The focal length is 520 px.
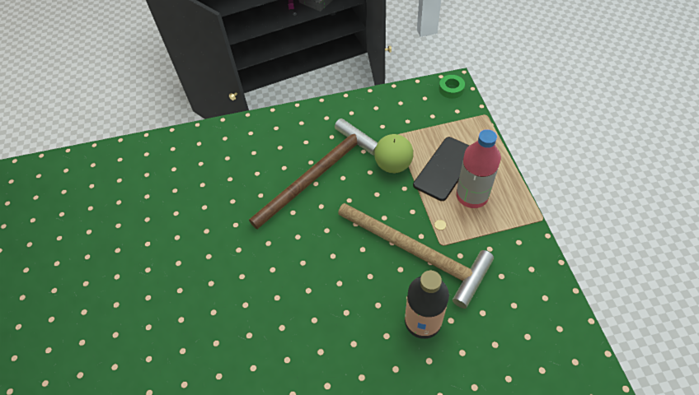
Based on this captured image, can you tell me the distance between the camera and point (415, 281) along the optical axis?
80.6cm

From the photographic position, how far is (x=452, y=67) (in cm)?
256.6

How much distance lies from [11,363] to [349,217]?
633 millimetres

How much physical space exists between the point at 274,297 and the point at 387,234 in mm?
236

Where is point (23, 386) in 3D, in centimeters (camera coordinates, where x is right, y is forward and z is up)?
(-54.1, 87.1, -31.4)

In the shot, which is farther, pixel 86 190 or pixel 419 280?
pixel 86 190

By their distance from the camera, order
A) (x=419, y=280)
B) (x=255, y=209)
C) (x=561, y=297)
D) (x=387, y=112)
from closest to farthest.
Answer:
1. (x=419, y=280)
2. (x=561, y=297)
3. (x=255, y=209)
4. (x=387, y=112)

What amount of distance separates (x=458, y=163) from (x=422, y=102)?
0.194m

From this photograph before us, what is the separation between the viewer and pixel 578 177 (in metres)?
2.170

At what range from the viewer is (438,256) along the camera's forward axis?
940mm

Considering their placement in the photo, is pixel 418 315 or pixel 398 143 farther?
pixel 398 143

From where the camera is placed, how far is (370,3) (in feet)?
7.381

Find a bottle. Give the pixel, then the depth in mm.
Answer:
[426,305], 782 mm

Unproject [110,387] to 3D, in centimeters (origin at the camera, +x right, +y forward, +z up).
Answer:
(-39.3, 86.3, -31.3)

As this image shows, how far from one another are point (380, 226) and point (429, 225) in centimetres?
10.0

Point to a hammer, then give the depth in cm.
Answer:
[316,170], 106.2 cm

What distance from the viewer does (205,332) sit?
90.9cm

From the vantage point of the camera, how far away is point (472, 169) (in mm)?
927

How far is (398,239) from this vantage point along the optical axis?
965 mm
